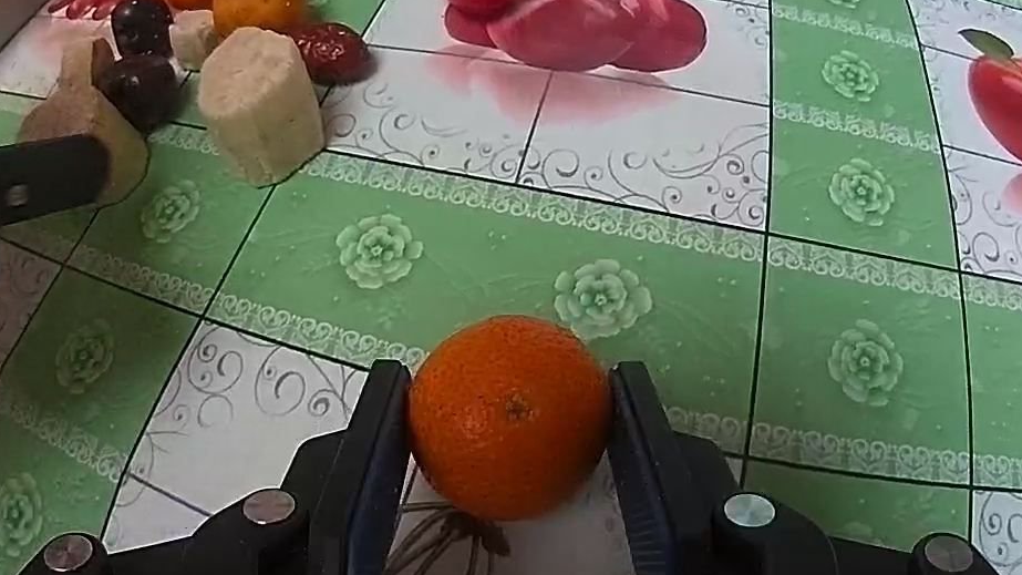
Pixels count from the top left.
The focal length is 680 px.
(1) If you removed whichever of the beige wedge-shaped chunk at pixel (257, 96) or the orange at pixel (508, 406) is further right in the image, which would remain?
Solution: The beige wedge-shaped chunk
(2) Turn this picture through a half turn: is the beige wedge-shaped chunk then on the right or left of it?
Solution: Right
